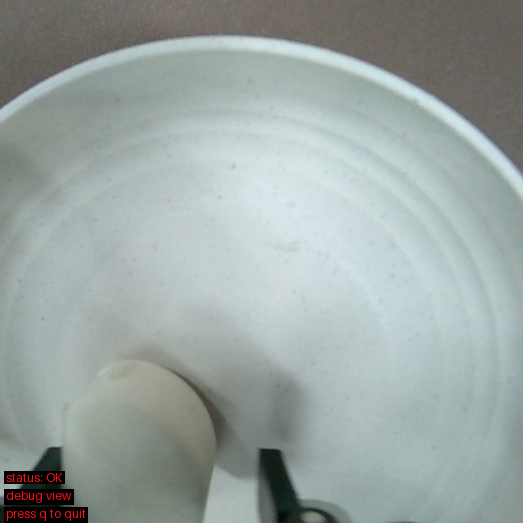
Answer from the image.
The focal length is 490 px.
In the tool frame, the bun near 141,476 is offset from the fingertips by 0.4 cm to the left, 1.8 cm up and 3.0 cm back.
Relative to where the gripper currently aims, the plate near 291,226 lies 3.9 cm to the right and 8.7 cm up.
